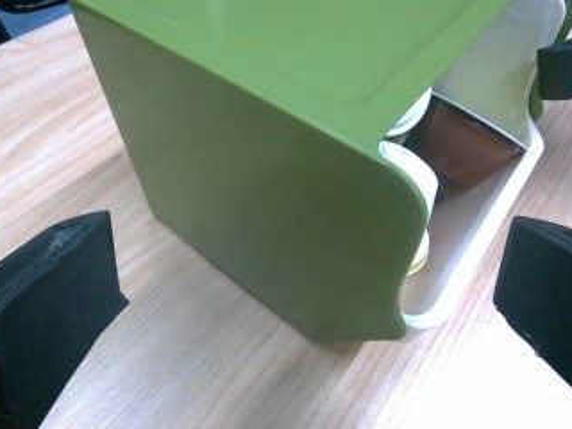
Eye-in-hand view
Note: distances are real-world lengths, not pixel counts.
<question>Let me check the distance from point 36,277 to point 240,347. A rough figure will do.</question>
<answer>14 cm</answer>
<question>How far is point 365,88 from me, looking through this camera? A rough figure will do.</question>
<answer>10 cm</answer>
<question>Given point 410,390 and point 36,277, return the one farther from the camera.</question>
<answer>point 410,390</answer>
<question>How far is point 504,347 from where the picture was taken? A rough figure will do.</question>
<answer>19 cm</answer>
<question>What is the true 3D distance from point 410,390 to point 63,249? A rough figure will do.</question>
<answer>16 cm</answer>
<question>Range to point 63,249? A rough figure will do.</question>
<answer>7 cm</answer>
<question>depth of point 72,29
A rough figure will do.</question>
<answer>35 cm</answer>
